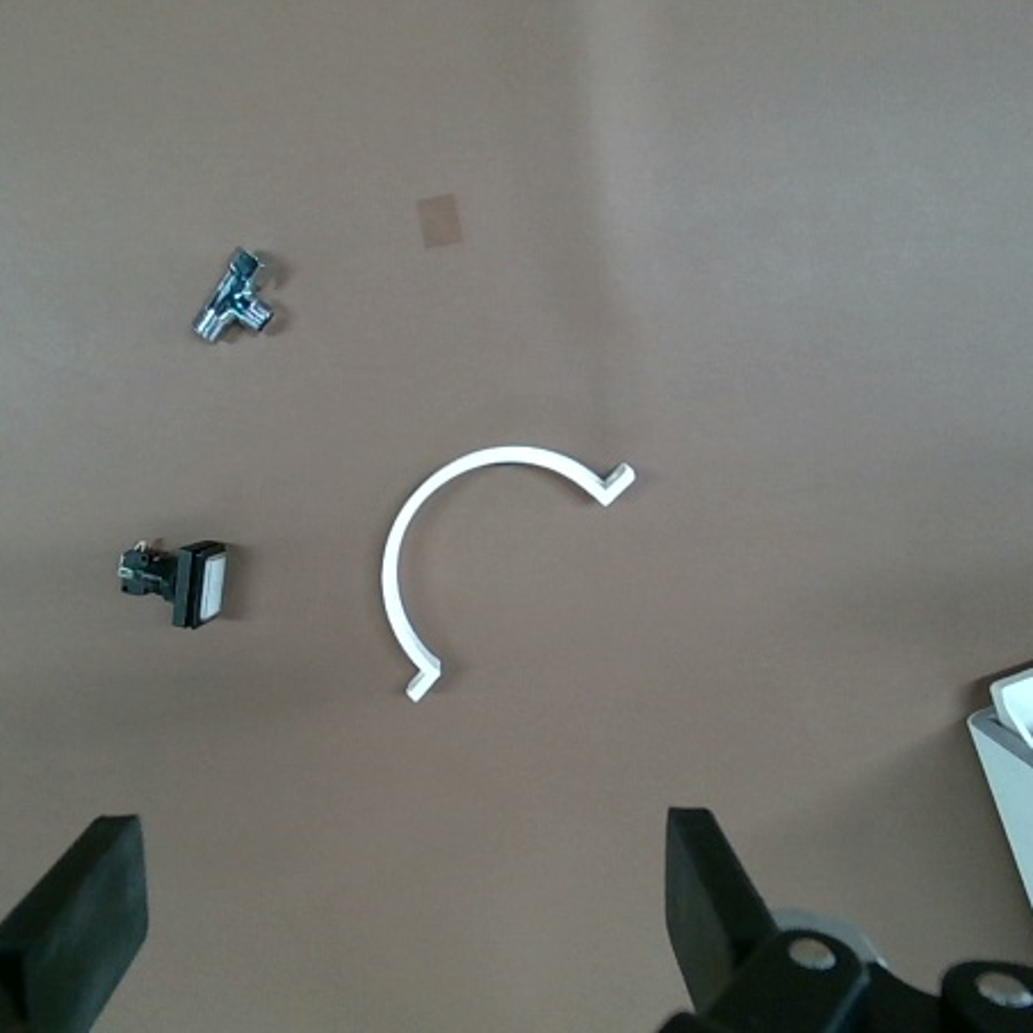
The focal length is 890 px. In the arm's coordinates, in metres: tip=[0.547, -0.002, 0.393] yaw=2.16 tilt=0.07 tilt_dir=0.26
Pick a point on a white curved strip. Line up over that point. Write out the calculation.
White curved strip: pixel (418, 505)
Spot straight below the gripper: (463, 497)
Gap right in the image ≈ -0.028 m
Gap up in the image ≈ -0.003 m
Image right, in the arm's axes = (cos(yaw), sin(yaw)) = (cos(2.16), sin(2.16)) = (-0.556, 0.831)
Image up, in the arm's axes = (-sin(yaw), cos(yaw)) = (-0.831, -0.556)
Move = gap right · image right + gap up · image up = -0.028 · (-0.556, 0.831) + (-0.003) · (-0.831, -0.556) = (0.018, -0.022) m
New position = tip + move = (0.547, -0.002) + (0.018, -0.022) = (0.565, -0.024) m
Length of the move = √(0.018² + (-0.022)²) = 0.028 m
Lined up to begin with (within 0.02 m)? 0.028 ≥ 0.02, so no
